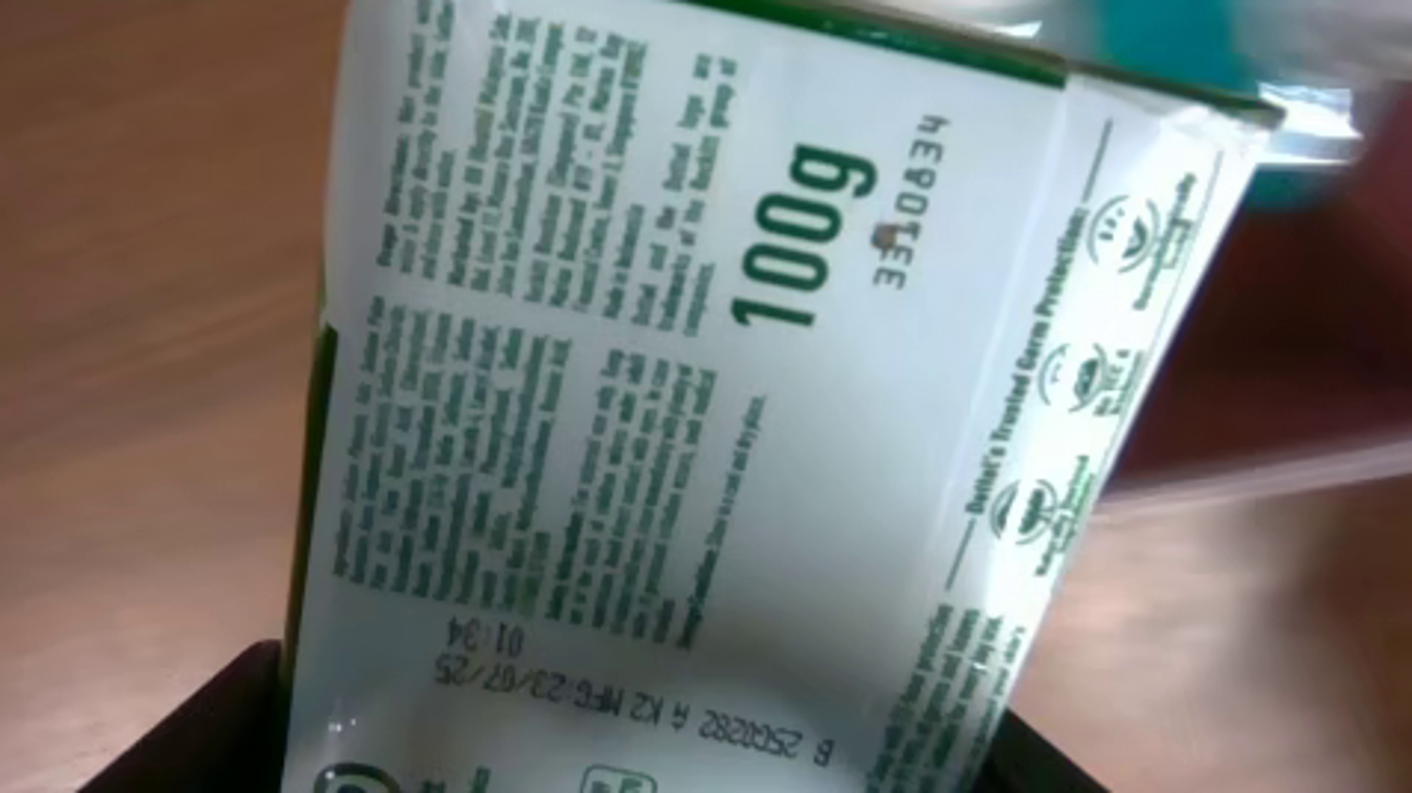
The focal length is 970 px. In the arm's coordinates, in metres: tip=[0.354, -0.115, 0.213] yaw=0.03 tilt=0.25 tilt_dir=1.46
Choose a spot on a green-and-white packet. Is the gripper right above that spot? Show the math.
Green-and-white packet: at (774, 244)
Where the gripper would land: (586, 691)
Offset right in the image ≈ 0.011 m
Offset up in the image ≈ 0.047 m
Image right, in the arm's axes = (cos(yaw), sin(yaw)) = (cos(0.03), sin(0.03)) = (1.000, 0.030)
Image up, in the arm's axes = (-sin(yaw), cos(yaw)) = (-0.030, 1.000)
Move = offset right × image right + offset up × image up = 0.011 × (1.000, 0.030) + 0.047 × (-0.030, 1.000) = (0.010, 0.047) m
New position = tip + move = (0.354, -0.115) + (0.010, 0.047) = (0.364, -0.068) m
Length of the move = √(0.010² + 0.047²) = 0.048 m
Lined up (within 0.02 m)? 0.048 ≥ 0.02, so no
